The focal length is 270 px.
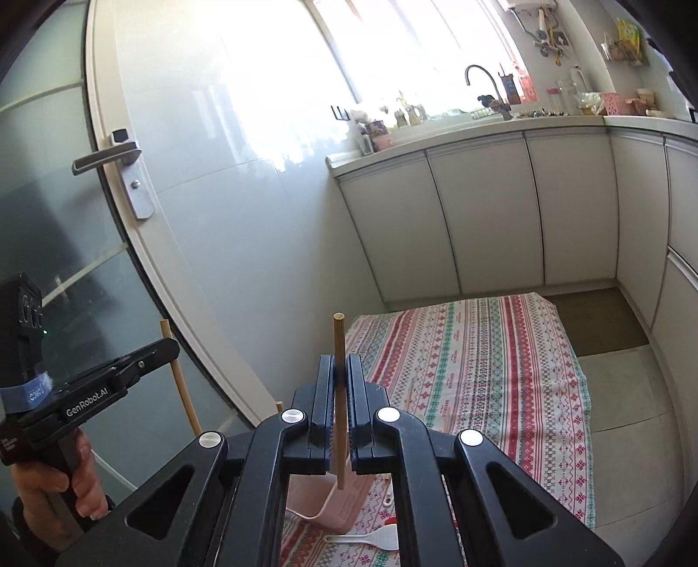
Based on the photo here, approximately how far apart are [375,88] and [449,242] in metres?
1.121

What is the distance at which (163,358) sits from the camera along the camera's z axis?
16.7 centimetres

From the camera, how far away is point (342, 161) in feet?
3.686

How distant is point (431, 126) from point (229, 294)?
4.530 feet

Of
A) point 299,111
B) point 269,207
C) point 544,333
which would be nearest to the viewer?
point 544,333

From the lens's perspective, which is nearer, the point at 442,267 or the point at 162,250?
the point at 162,250

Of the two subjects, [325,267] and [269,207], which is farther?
[325,267]

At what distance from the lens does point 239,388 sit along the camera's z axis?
1.532 ft

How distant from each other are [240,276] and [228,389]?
1.001 ft

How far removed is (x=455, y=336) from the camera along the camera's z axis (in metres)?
0.603

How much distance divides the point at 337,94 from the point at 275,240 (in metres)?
1.071

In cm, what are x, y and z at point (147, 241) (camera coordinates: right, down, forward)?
(-30.8, -8.5, 33.8)

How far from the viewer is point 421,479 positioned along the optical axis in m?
0.051

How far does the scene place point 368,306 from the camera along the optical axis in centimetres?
122.3

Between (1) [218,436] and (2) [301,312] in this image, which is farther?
(2) [301,312]

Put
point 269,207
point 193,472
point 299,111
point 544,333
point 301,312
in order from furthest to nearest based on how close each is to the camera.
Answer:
point 299,111 → point 301,312 → point 269,207 → point 544,333 → point 193,472

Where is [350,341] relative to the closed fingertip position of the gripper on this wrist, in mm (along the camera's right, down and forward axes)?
(26, 97, 623)

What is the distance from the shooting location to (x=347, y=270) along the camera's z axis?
3.604 feet

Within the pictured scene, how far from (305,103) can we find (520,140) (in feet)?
2.898

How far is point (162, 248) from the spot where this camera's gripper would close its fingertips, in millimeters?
391

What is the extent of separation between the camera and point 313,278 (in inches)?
35.40

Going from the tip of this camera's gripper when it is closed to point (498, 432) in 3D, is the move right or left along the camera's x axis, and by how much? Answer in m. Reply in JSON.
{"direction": "right", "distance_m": 0.259}

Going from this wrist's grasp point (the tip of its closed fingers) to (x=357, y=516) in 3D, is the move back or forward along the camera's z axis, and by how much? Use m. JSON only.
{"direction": "forward", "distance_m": 0.185}

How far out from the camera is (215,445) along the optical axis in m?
0.062

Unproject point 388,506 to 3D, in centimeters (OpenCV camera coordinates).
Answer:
(7.5, 32.9, 31.5)

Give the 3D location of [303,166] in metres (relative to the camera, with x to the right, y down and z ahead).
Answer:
(-0.137, -0.476, 0.906)

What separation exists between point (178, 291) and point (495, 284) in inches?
44.75
